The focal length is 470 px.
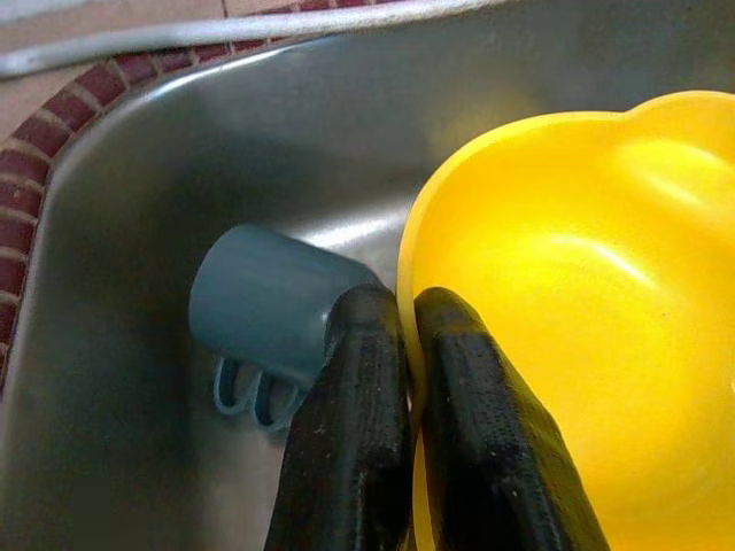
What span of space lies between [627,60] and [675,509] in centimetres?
26.6

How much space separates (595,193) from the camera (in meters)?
0.146

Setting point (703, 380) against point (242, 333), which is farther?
point (242, 333)

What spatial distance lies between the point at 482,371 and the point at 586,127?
0.307 feet

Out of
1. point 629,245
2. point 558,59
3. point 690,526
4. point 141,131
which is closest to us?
point 690,526

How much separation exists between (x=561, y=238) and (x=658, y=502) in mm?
83

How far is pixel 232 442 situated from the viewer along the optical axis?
264 millimetres

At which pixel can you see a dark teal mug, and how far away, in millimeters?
(267, 308), 242 millimeters

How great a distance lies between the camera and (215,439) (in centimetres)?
26.1

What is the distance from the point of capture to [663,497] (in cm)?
13.2

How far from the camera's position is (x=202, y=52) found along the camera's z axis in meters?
0.233

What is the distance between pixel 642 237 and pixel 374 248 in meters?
0.203

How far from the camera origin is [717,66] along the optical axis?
280 millimetres

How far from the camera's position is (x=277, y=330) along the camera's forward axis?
0.242 meters

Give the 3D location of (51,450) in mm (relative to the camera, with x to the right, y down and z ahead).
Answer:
(-105, 58, 151)

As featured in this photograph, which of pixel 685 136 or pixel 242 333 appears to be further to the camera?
pixel 242 333

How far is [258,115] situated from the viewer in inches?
10.11

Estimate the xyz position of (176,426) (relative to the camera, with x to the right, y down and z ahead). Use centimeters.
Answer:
(-9.8, 7.7, 23.4)
